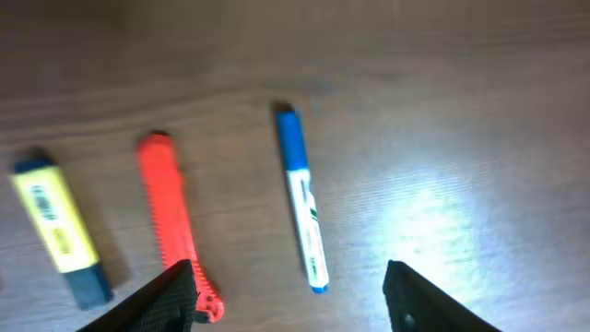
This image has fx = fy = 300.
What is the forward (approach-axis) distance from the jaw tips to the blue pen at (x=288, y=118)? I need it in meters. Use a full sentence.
For the fingertips to be even with the blue pen at (x=288, y=118), the arm must advance 0.118 meters.
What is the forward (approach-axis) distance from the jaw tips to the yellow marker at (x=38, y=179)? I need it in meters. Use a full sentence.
For the fingertips to be even with the yellow marker at (x=38, y=179), the arm must advance 0.101 meters.
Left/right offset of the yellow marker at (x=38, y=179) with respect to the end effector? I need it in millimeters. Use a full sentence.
Relative to the jaws, the side-to-side position of the yellow marker at (x=38, y=179) is 168 millimeters to the left.
